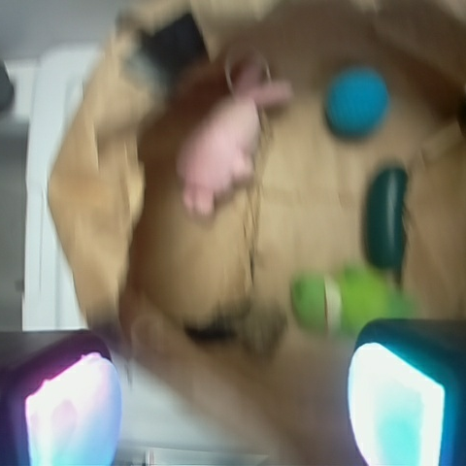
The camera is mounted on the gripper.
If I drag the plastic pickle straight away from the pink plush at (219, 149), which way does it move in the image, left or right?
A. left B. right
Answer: B
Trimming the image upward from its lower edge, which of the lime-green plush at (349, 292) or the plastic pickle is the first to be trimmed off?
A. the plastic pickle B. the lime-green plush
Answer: B
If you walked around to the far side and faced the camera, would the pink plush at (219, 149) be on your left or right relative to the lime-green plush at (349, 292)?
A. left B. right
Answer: B
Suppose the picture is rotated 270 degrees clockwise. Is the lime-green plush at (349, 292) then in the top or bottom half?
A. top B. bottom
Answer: A
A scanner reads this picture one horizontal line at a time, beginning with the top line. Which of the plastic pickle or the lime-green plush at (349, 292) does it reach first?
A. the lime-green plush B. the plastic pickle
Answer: B
